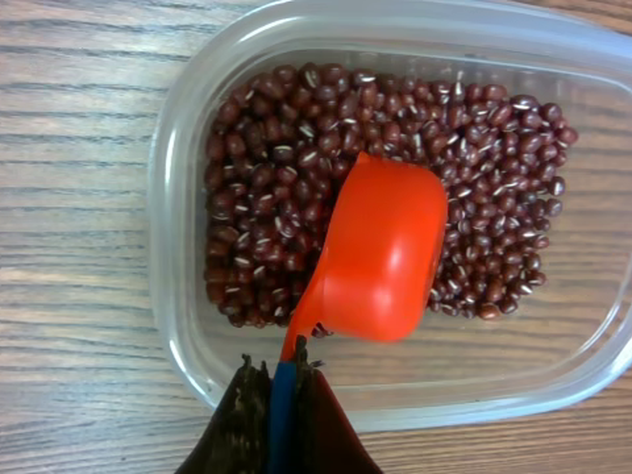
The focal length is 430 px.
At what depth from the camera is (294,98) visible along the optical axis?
5.41 inches

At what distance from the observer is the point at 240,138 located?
0.14m

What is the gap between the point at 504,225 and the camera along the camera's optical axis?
0.17 meters

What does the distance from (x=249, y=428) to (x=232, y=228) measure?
81 millimetres

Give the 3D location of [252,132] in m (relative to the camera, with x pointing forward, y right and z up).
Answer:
(0.136, -0.021, 0.034)

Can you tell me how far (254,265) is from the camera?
0.469 ft

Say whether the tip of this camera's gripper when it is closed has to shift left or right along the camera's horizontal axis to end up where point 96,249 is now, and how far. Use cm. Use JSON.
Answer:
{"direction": "left", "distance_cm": 8.2}

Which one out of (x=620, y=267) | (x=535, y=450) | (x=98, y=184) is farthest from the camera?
(x=535, y=450)

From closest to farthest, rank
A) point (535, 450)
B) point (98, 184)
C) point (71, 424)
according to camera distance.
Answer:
point (98, 184)
point (71, 424)
point (535, 450)

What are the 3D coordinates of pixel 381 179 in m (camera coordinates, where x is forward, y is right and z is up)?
(0.134, 0.020, 0.018)

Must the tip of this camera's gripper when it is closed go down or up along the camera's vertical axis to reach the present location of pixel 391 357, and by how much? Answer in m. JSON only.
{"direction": "down", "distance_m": 0.026}

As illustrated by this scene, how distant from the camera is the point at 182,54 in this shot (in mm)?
153

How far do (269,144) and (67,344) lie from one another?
123 mm

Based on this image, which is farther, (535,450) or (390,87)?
(535,450)

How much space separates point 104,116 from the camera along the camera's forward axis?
0.15 meters

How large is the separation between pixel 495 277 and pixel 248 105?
11.9 centimetres

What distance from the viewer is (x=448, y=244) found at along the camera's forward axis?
0.573 ft

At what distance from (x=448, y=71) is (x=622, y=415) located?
9.73 inches

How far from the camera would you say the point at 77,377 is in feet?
0.59

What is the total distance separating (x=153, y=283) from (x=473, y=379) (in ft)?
0.57

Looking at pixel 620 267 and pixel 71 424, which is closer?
pixel 71 424

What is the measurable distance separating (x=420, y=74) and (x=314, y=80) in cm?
4.4

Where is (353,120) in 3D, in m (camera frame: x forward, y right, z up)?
(0.142, 0.012, 0.038)

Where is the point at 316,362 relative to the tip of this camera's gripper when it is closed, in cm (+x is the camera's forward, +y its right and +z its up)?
(10.8, 0.5, -2.5)

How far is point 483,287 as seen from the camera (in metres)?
0.18

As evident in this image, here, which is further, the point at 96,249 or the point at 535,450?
the point at 535,450

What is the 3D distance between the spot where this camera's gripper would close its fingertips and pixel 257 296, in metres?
0.06
